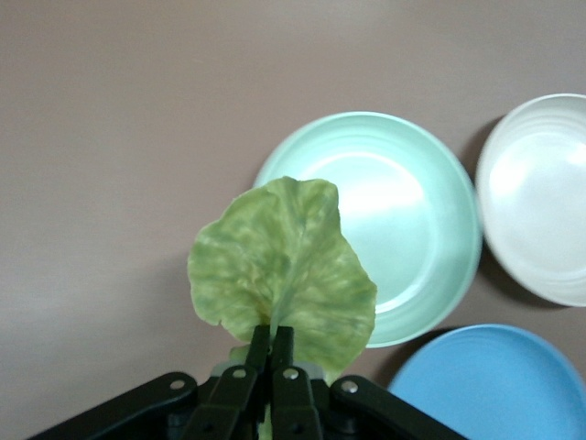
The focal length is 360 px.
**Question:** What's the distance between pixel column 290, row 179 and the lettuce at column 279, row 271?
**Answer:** 40 mm

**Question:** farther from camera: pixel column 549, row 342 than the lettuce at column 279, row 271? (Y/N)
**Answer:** Y

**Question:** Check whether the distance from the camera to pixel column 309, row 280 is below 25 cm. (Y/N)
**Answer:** Y

